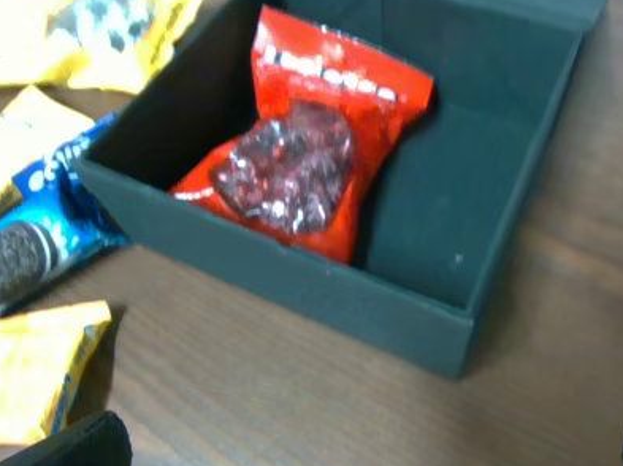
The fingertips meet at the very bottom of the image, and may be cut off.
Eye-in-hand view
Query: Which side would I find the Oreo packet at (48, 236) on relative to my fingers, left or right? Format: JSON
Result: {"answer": "left"}
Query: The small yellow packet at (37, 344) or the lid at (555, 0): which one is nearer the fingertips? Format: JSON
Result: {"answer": "small yellow packet"}
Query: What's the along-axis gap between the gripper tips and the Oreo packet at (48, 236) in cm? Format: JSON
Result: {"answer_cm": 17.9}
